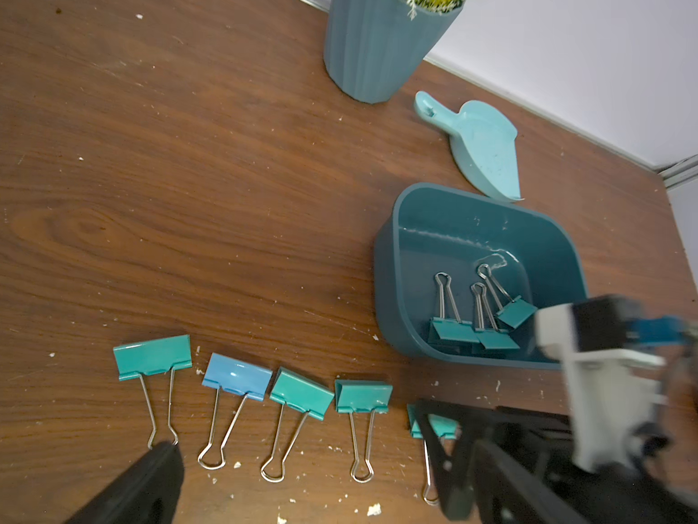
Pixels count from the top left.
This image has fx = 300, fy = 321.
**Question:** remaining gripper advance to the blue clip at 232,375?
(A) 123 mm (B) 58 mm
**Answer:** A

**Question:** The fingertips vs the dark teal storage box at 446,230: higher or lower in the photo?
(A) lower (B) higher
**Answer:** A

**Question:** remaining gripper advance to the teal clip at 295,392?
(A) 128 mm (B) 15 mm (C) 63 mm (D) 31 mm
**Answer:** A

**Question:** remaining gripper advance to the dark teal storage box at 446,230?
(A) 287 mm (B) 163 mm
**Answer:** A

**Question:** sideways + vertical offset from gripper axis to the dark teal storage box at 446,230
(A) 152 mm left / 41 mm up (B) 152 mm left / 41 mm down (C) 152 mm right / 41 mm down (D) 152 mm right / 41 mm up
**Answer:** C

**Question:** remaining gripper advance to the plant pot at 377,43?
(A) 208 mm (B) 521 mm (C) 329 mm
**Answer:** C

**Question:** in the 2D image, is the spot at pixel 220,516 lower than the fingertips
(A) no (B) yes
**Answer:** B

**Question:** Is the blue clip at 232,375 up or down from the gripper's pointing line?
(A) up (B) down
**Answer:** B

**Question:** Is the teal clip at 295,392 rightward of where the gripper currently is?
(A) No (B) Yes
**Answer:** A

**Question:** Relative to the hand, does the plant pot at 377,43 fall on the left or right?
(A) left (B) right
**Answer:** B

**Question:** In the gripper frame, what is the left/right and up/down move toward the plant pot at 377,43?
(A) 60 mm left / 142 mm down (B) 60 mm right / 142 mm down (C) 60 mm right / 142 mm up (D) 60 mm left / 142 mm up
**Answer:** C

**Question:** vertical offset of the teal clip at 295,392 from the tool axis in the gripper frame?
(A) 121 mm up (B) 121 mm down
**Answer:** B

